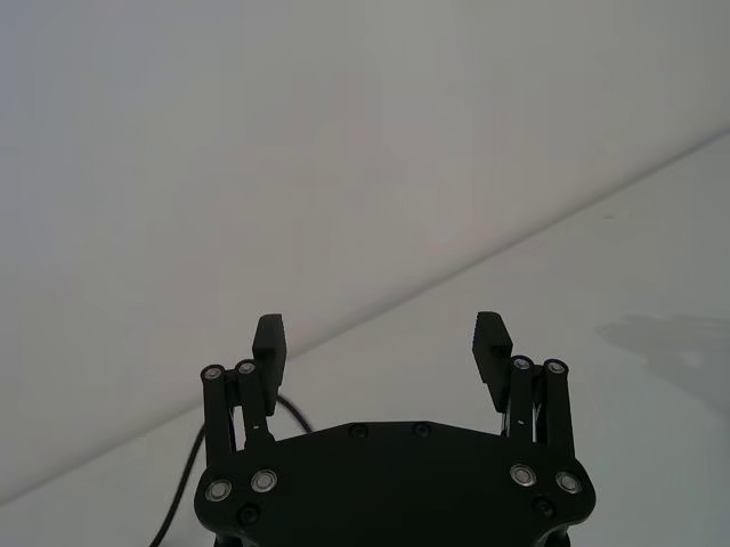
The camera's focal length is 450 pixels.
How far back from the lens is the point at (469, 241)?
514 mm
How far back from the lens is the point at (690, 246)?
450 mm
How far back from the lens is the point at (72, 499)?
335 mm
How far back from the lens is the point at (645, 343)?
344 mm
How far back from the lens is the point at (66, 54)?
259 mm
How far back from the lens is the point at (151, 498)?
328 mm
